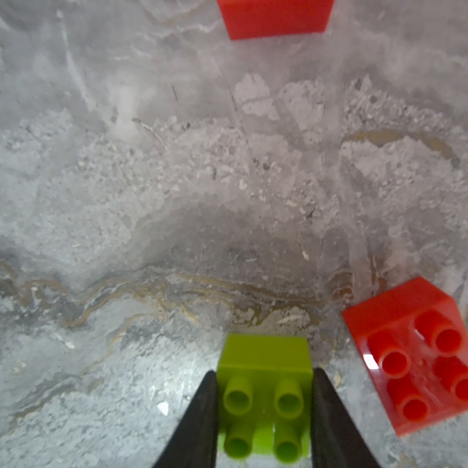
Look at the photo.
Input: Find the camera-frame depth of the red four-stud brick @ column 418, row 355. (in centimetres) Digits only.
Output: 8.5
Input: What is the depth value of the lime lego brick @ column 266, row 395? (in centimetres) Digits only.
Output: 8.4
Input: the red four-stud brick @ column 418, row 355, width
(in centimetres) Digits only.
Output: 3.2
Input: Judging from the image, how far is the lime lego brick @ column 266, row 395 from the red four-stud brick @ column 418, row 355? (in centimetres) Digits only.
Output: 5.0
